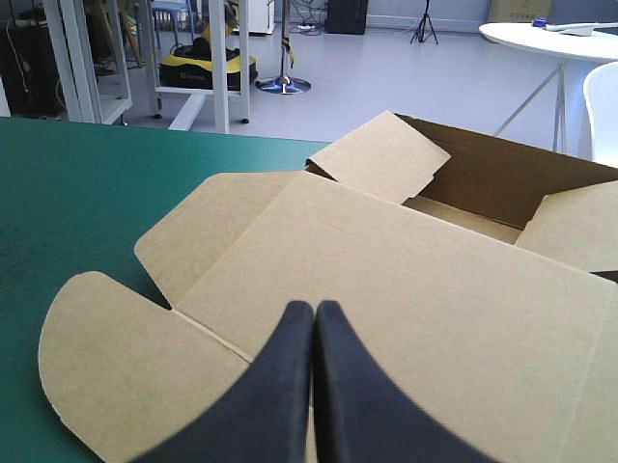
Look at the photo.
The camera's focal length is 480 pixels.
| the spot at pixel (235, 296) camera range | 38.3 cm |
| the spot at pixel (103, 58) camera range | 312.8 cm |
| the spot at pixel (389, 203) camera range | 42.0 cm |
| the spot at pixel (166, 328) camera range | 38.6 cm |
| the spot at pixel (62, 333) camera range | 37.5 cm |
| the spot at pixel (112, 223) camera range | 53.4 cm |
